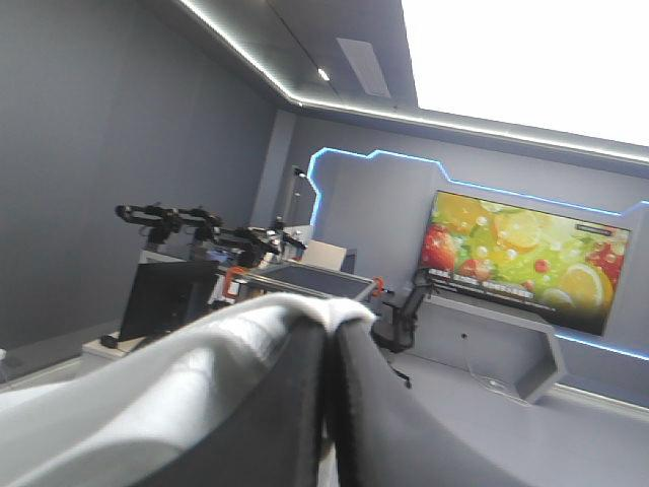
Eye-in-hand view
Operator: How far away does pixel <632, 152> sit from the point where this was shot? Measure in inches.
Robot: I'd say 89.1 in.
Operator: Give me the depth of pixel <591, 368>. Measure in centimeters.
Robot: The depth is 296.4 cm.
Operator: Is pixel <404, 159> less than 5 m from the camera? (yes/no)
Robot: yes
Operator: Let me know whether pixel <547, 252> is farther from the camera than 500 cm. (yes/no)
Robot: no
